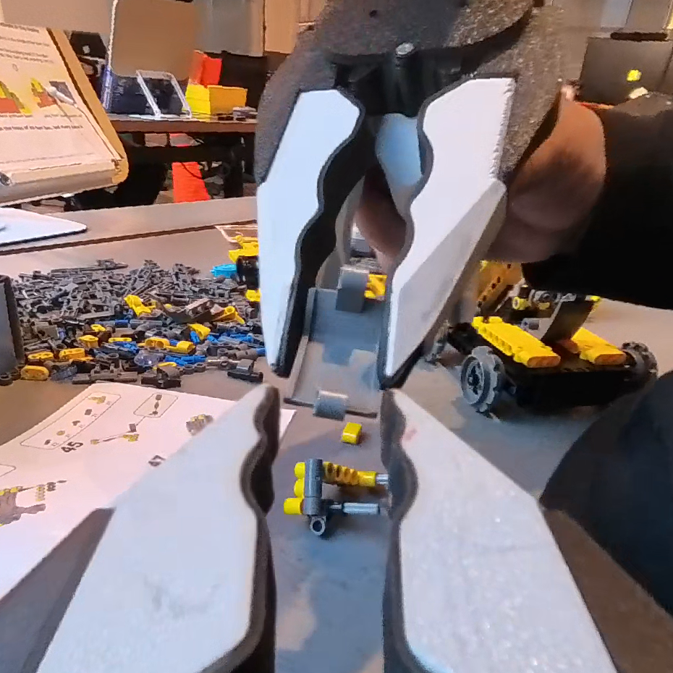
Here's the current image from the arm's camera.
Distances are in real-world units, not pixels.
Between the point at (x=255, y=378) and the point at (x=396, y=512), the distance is 0.28m.
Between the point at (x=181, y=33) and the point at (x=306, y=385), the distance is 2.34m.
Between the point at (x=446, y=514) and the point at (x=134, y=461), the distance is 0.22m.
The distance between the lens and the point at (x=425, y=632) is 0.07m.
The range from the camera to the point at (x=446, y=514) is 0.09m.
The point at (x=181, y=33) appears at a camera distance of 2.21m.
